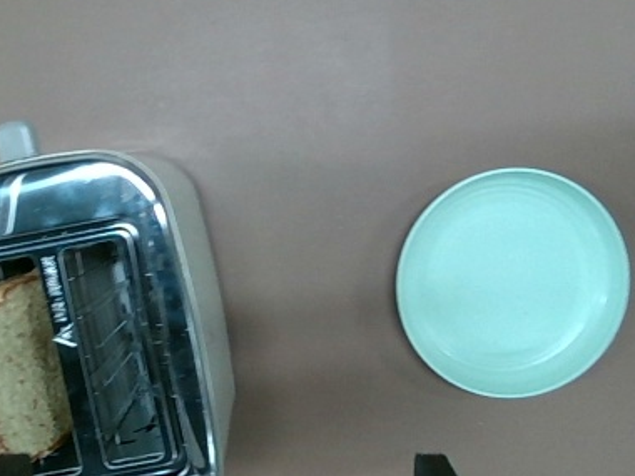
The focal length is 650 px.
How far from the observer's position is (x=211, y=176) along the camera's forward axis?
1.824ft

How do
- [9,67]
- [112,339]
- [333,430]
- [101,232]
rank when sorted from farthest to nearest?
1. [333,430]
2. [9,67]
3. [112,339]
4. [101,232]

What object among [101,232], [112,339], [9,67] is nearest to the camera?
[101,232]

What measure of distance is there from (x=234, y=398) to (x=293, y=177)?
197 mm

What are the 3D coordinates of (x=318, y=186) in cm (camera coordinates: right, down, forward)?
(0.0, -4.5, 56.4)

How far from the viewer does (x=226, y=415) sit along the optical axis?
0.476 m

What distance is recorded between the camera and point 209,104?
549 millimetres

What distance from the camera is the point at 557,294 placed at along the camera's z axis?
1.914 feet

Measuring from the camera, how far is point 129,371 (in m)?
0.408

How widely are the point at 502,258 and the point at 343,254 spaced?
0.452 ft

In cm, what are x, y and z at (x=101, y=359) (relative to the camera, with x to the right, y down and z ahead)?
(-13.6, 7.6, 39.7)

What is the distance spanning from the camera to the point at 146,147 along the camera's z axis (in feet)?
1.801

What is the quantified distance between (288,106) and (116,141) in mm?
152

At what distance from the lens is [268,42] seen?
54.7 centimetres

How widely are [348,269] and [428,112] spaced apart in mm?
152

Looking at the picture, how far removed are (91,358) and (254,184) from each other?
0.224m

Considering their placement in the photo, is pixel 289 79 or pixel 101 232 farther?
pixel 289 79

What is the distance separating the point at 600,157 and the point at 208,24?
1.177ft

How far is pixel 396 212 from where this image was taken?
57.2 centimetres

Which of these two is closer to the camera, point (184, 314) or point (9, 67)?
point (184, 314)

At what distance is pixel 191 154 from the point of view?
1.812ft

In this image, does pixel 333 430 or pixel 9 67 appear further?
pixel 333 430

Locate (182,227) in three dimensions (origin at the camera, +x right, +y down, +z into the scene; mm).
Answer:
(-87, -7, 414)
